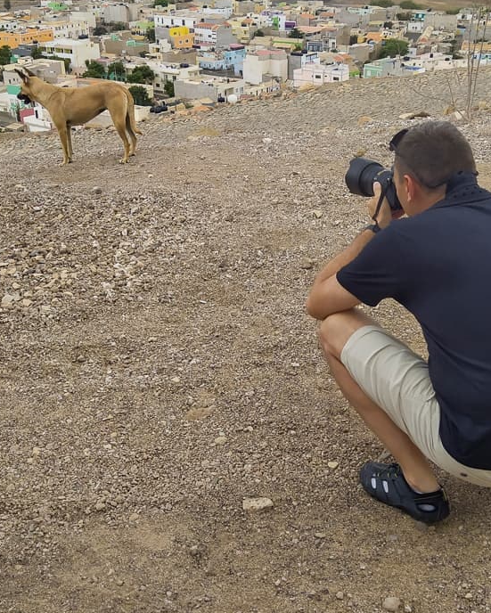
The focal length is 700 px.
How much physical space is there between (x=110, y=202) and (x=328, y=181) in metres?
1.66

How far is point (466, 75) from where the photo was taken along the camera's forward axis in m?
11.0

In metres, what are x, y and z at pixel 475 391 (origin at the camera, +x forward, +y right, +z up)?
(1.72, 0.57, -0.21)

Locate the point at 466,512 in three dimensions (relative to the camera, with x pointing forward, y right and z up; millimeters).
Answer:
(2110, 670, -625)

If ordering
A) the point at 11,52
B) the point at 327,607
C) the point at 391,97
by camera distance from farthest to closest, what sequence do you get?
the point at 11,52 → the point at 391,97 → the point at 327,607

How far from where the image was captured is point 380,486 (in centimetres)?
216

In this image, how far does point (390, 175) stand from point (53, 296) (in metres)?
2.15

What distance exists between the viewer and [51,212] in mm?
4882

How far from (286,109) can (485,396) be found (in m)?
8.11

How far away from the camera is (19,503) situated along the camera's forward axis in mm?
2293

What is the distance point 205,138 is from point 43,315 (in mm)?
4032

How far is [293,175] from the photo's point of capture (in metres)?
5.57

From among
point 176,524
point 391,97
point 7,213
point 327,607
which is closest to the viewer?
point 327,607

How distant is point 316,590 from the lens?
190 cm

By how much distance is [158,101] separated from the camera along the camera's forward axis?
26507 mm

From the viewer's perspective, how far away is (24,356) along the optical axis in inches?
126

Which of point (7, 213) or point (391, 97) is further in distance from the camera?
point (391, 97)

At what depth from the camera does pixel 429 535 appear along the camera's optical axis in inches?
80.2

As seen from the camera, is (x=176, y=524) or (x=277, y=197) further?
(x=277, y=197)

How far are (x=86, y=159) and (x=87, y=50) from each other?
37.1 meters

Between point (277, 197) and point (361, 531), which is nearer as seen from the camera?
point (361, 531)

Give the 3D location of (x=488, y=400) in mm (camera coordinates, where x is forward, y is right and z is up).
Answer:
(1695, 594, -229)

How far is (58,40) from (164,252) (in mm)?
45865
